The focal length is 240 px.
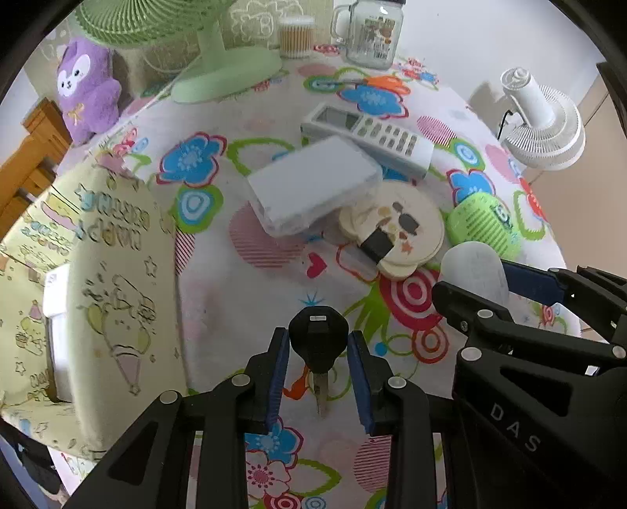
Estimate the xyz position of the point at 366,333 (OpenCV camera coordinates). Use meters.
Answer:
(0.033, 0.039, 0.150)

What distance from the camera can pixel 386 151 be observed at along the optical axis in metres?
0.177

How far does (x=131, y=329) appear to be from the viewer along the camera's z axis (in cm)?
8.9

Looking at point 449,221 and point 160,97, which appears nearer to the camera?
point 449,221

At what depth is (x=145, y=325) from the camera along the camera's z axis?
0.102 m

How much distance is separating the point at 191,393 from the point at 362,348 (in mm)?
121

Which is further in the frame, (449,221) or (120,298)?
(449,221)

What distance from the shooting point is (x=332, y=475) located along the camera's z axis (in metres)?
0.119

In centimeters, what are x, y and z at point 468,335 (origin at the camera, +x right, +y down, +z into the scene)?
(6.6, 2.7, 8.7)

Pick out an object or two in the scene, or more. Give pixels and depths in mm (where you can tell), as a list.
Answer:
- car key (318, 336): 118 mm
- yellow-green printed storage bin (109, 282): 79 mm
- green fan (219, 67)
- glass mug (370, 33)
- purple plush (89, 90)
- cotton-swab tub (296, 35)

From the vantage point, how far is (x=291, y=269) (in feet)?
0.530

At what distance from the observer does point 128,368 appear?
78mm

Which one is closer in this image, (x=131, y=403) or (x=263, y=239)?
(x=131, y=403)

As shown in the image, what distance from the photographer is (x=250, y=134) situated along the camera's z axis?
202 millimetres

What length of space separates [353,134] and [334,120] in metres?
0.026

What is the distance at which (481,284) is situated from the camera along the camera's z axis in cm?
11.0

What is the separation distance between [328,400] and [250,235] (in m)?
0.125

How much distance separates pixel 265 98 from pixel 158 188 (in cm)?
16.0
